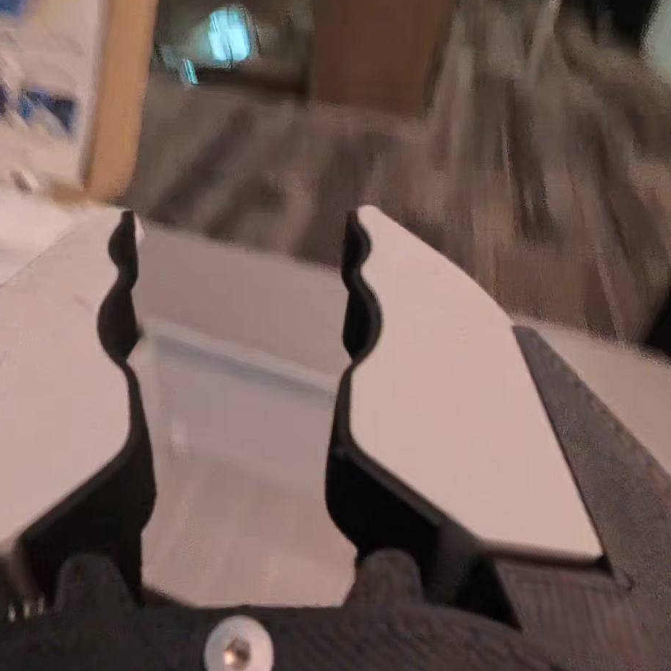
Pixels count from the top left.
[INFO] proximity winner the point at (x=6, y=600) vs the point at (x=533, y=227): the point at (x=6, y=600)
[INFO] closer one (the point at (x=107, y=230), the point at (x=96, y=541)): the point at (x=96, y=541)
[INFO] the point at (x=367, y=644) depth from viewpoint: 2.2 inches
[INFO] the point at (x=6, y=600) distance from the point at (x=367, y=644): 1.5 inches
